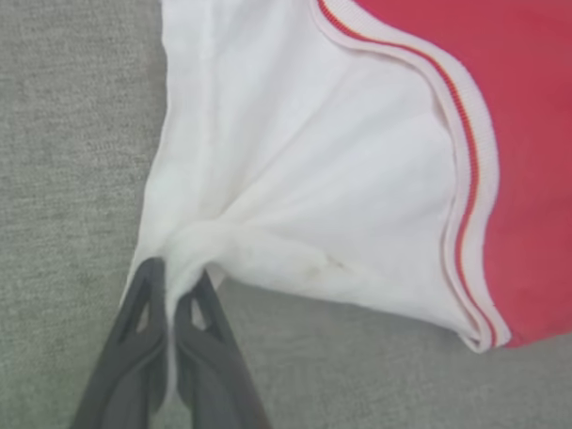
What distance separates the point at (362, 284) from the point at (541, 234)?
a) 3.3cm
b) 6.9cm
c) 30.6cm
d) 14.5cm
b
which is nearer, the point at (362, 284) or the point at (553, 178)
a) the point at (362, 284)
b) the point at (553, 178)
a
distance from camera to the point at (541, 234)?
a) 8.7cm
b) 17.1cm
b
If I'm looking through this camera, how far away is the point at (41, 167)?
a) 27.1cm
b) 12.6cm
b
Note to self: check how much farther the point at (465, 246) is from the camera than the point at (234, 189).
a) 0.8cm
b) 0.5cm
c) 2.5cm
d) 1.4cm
c
